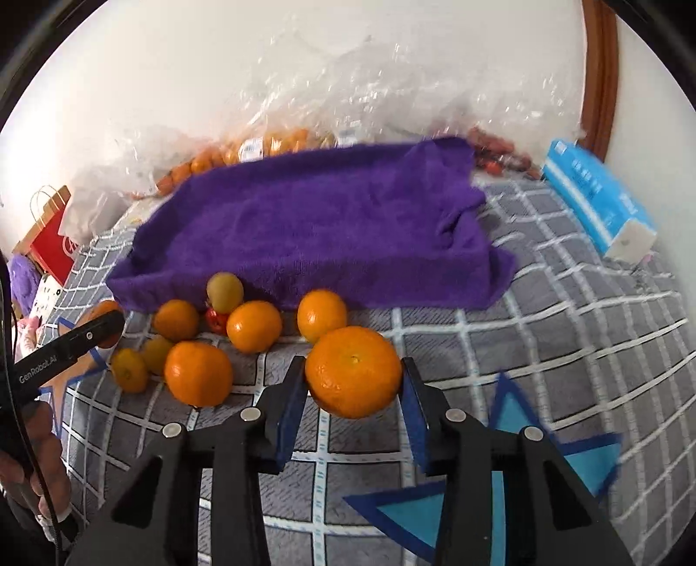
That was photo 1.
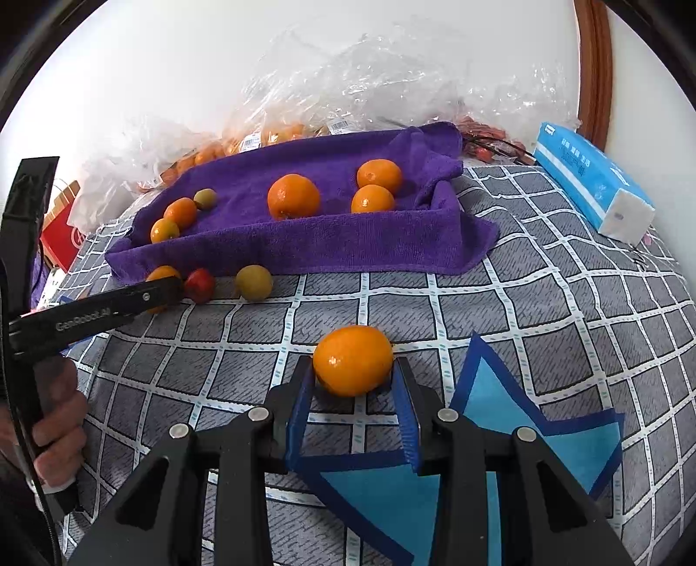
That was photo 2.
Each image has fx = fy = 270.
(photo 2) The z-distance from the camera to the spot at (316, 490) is 9 centimetres.
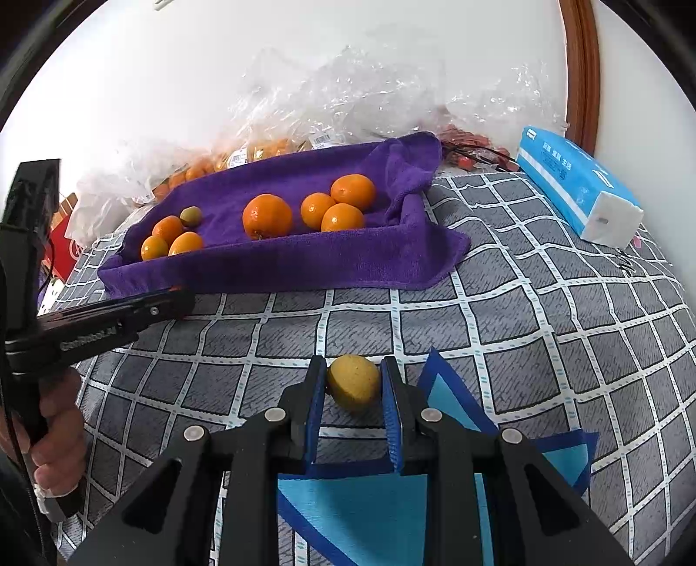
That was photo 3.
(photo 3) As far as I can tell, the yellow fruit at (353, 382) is 10 centimetres from the camera.
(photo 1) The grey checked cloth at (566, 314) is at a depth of 14 centimetres.
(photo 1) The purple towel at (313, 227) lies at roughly 24 centimetres from the camera.
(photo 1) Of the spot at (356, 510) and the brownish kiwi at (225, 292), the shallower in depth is the spot at (356, 510).
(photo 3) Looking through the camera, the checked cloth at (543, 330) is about 12 centimetres away.
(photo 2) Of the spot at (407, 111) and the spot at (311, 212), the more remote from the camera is the spot at (407, 111).
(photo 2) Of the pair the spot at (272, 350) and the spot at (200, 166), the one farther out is the spot at (200, 166).
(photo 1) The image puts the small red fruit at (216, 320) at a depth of 16 centimetres.
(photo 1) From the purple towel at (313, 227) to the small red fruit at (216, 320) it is 12 centimetres.
